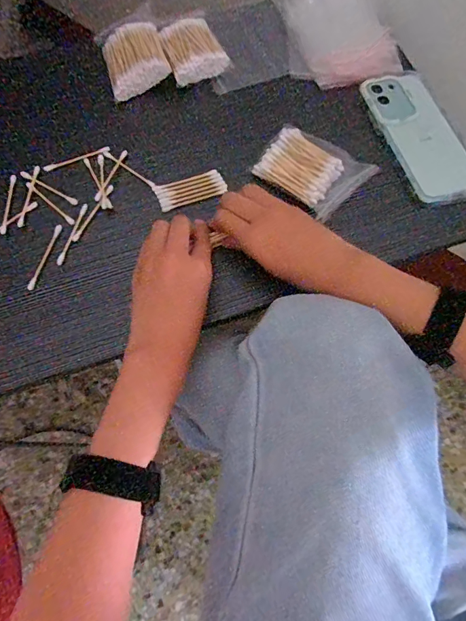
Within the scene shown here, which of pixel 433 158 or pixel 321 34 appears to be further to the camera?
pixel 321 34

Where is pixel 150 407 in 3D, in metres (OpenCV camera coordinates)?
(-0.062, 0.073, 0.303)

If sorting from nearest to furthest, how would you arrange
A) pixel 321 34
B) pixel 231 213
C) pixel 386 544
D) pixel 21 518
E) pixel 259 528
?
pixel 386 544 < pixel 259 528 < pixel 231 213 < pixel 21 518 < pixel 321 34

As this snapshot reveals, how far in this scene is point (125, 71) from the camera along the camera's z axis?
0.429 m

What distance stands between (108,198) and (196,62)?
7.19 inches

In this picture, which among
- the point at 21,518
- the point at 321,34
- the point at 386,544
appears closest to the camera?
the point at 386,544

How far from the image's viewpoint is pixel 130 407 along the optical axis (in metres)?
0.298

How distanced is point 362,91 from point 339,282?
0.827 feet

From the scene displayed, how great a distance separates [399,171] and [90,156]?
0.320 m

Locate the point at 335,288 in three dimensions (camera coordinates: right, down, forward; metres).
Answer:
(0.087, -0.018, 0.335)

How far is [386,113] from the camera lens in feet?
1.408

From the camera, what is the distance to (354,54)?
45.5 centimetres

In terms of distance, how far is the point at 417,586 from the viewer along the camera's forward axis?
0.279m

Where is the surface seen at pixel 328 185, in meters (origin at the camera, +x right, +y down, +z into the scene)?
(0.097, -0.127, 0.403)

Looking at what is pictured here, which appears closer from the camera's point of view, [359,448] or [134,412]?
[359,448]

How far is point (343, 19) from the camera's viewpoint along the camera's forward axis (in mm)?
472

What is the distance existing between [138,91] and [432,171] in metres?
0.324

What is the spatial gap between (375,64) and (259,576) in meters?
0.518

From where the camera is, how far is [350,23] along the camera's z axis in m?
0.472

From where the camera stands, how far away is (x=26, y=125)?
18.80 inches

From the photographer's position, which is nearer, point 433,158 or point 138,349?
point 138,349

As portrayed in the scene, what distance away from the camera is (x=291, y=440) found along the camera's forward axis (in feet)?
0.941

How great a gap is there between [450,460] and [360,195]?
2.096ft
